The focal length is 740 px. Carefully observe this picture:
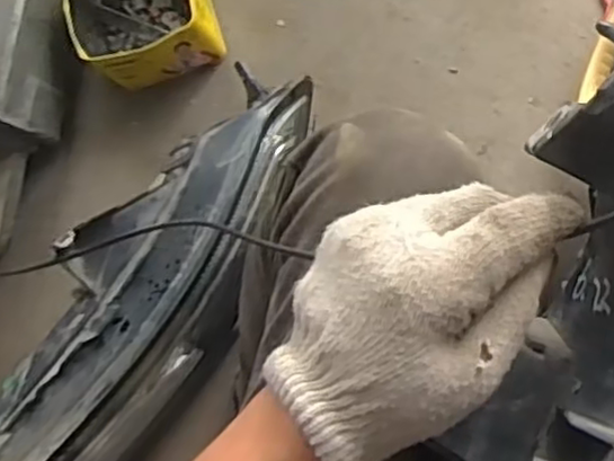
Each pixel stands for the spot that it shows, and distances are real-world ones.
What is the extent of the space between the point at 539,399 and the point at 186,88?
66.9 centimetres

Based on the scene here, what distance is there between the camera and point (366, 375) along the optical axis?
274 mm

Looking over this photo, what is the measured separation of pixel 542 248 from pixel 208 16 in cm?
67.1

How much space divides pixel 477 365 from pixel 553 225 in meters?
0.060

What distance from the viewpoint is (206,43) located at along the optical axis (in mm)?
861

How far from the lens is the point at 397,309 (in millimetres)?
261

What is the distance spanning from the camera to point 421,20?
85.0cm

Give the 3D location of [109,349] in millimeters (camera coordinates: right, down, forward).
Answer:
(-164, 101, 734)

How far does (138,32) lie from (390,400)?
73.0 centimetres

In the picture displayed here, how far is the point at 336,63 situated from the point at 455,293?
2.091 feet

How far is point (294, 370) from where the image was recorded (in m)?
0.299

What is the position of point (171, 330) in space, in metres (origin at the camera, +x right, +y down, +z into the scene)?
(-0.116, 0.089, 0.753)

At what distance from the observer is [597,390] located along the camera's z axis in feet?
0.995

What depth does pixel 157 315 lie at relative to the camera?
0.740m

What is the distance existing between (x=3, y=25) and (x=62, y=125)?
131 mm

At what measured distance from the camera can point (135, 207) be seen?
28.82 inches

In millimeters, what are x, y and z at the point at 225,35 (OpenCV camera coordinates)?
(-90, -233, 906)

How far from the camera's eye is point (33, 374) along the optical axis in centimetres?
72.6
